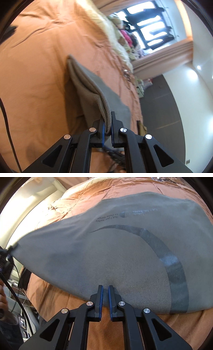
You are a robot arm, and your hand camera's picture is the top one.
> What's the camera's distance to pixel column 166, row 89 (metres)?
It's 1.593m away.
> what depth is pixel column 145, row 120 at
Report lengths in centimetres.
Approximately 160.6cm.
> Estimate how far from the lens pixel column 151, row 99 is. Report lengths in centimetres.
Roughly 172.3cm.
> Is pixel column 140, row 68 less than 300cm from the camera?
Yes
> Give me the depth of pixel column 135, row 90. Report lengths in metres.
The depth is 1.203m.
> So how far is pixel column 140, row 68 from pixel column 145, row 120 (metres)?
Straight line: 1.146m.
